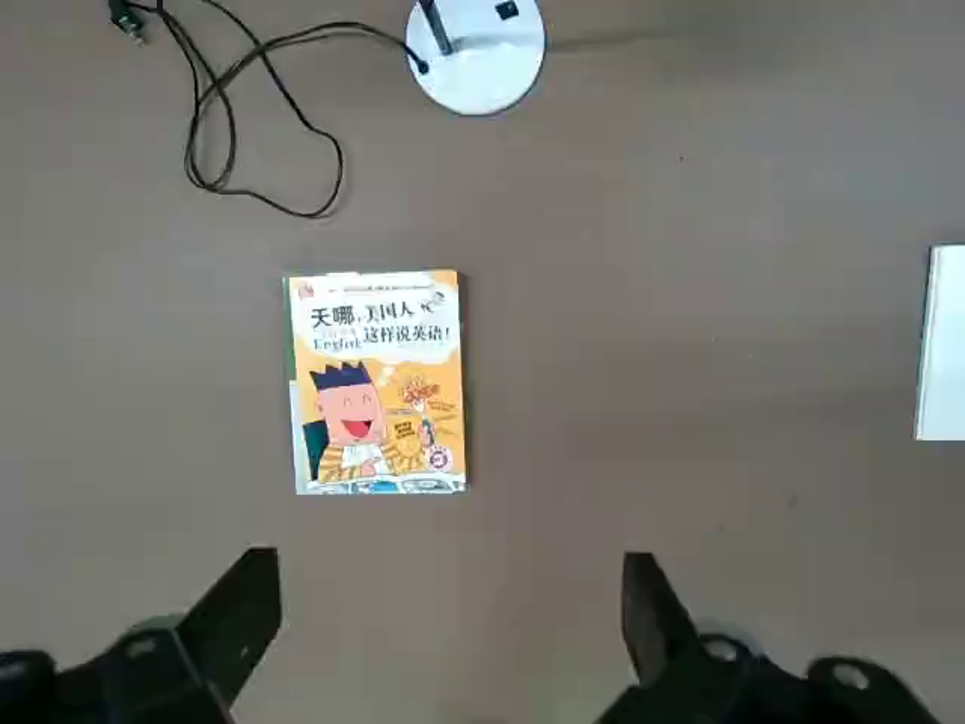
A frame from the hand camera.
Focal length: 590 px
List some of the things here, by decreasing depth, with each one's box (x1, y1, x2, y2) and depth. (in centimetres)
yellow book: [283, 270, 467, 495], 61.8 cm
white desk lamp: [406, 0, 546, 115], 59.0 cm

